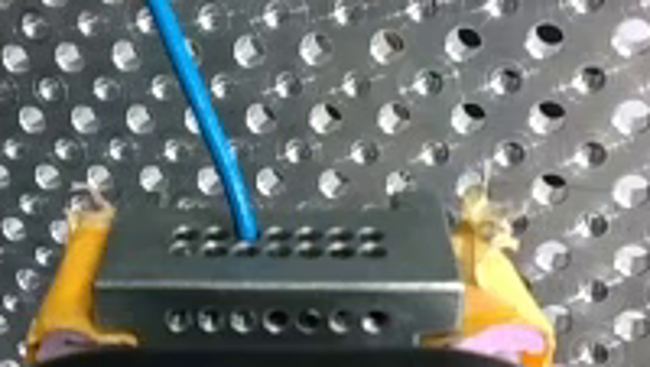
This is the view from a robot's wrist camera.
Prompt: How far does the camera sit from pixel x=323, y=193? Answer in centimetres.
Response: Around 28.1 cm.

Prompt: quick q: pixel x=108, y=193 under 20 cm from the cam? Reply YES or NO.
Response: NO

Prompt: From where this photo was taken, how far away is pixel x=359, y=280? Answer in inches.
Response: I'd say 4.6 in.

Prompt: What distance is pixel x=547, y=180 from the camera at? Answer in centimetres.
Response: That's 25.9 cm.

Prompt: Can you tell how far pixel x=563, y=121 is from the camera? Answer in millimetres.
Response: Depth: 249 mm.

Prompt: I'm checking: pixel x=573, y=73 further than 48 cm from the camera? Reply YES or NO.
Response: NO

